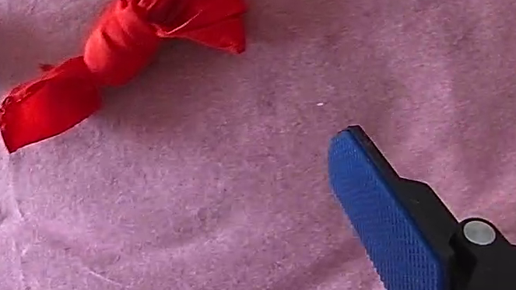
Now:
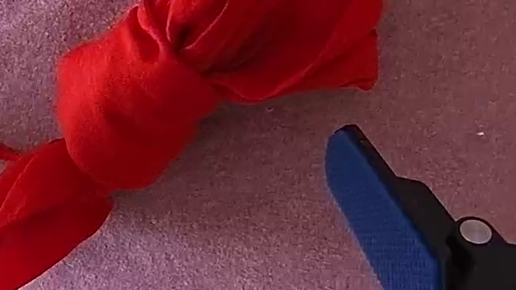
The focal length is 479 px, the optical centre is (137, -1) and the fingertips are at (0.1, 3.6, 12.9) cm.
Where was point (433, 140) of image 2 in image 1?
[285, 101]
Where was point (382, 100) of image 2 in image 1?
[253, 68]
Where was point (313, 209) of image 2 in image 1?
[209, 129]
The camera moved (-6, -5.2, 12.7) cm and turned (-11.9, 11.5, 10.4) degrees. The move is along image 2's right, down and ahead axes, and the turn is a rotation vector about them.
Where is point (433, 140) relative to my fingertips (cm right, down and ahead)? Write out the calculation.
Match in image 1: (285, 101)
Lens distortion: too large to triangulate
Depth by eye ≈ 12.2 cm
Right of the camera ≈ 9.1 cm
Down from the camera ≈ 4.3 cm
Offset = (right, down, depth) - fingertips = (9.1, 4.3, 12.2) - (0.1, 3.6, 12.9) = (9.0, 0.7, -0.7) cm
Between the fingers? no
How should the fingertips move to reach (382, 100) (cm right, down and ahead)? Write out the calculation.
Match in image 1: (253, 68)
Lens distortion: too large to triangulate
Depth by eye ≈ 12.6 cm
Right of the camera ≈ 7.2 cm
Down from the camera ≈ 3.0 cm
Offset = (right, down, depth) - fingertips = (7.2, 3.0, 12.6) - (0.1, 3.6, 12.9) = (7.1, -0.6, -0.3) cm
Between the fingers? no
